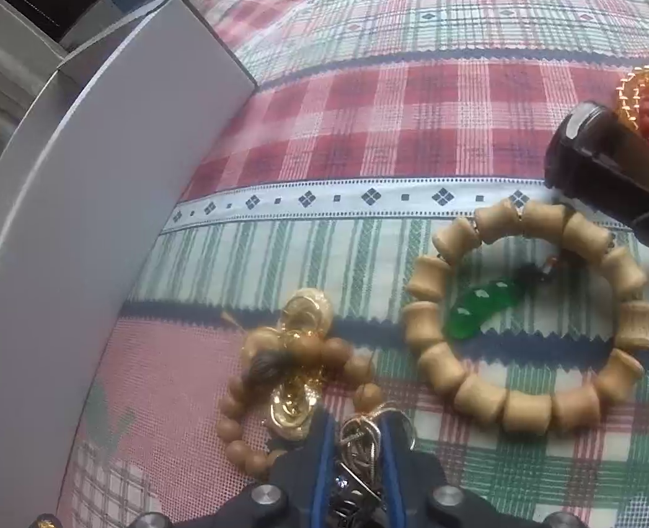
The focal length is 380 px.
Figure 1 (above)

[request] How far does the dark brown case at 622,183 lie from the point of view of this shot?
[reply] The dark brown case at 622,183 sits about 9.4 cm away.
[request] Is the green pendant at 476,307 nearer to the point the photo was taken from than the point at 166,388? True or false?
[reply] true
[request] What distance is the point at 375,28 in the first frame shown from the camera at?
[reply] Depth: 22.6 cm.
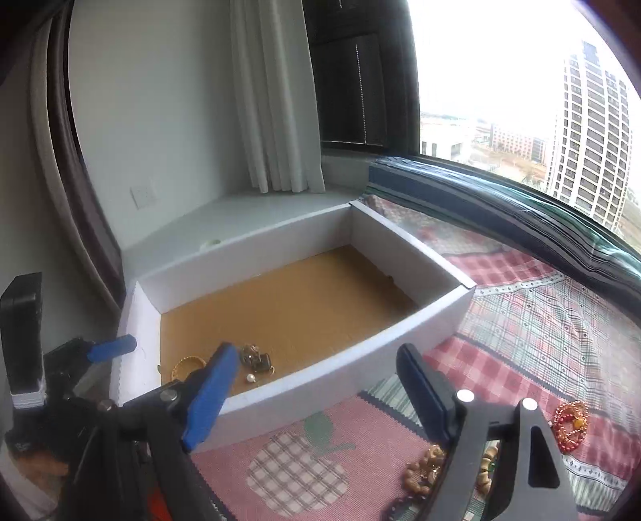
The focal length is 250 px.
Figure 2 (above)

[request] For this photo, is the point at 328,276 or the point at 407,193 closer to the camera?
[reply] The nearer one is the point at 328,276.
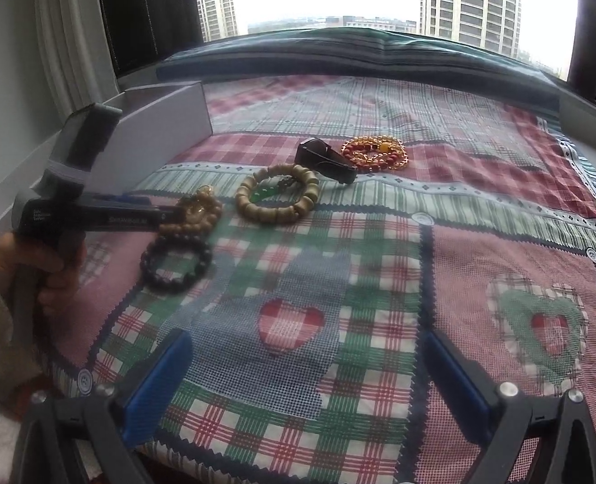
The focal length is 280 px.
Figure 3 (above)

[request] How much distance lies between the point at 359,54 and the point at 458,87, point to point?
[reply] About 25.9 cm.
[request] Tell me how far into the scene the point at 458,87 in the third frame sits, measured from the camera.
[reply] Estimated at 52.6 cm.
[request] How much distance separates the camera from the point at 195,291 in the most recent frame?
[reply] That's 22.2 cm.
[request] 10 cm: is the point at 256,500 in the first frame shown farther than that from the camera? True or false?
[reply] false
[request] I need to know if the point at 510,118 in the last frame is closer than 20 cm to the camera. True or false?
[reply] false
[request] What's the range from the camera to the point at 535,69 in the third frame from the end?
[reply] The depth is 16.1 cm.
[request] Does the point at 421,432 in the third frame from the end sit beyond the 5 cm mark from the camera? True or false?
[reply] true
